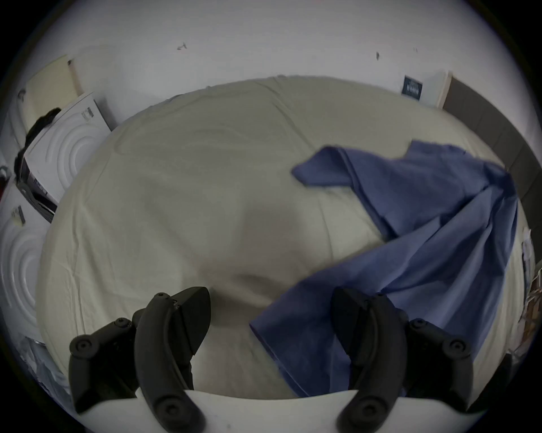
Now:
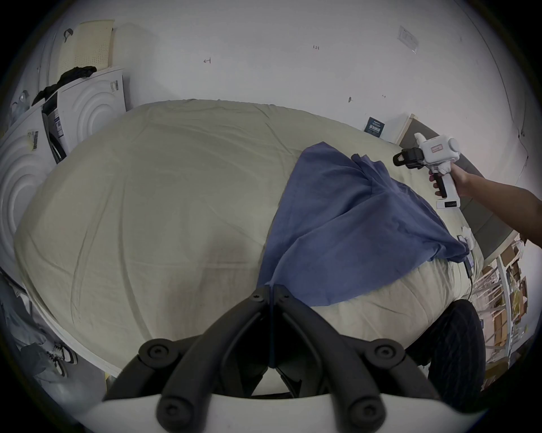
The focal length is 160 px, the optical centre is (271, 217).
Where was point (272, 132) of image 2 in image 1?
[287, 121]
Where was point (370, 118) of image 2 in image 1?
[406, 77]
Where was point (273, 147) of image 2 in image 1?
[295, 163]
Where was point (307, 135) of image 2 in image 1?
[348, 113]
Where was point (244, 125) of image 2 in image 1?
[235, 118]
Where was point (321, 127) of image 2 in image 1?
[360, 95]
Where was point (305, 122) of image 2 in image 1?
[334, 91]
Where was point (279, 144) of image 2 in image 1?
[307, 148]
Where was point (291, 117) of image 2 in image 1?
[312, 86]
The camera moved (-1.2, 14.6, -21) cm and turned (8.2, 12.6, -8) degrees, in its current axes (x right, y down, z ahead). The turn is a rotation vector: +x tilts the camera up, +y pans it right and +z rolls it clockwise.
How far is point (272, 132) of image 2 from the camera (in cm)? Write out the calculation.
Same point in image 1: (287, 121)
Lens distortion: too large to triangulate
Depth by eye ~ 46.1 cm
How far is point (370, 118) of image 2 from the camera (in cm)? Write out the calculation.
Same point in image 1: (406, 77)
Lens distortion: too large to triangulate
Depth by eye ~ 95.0 cm
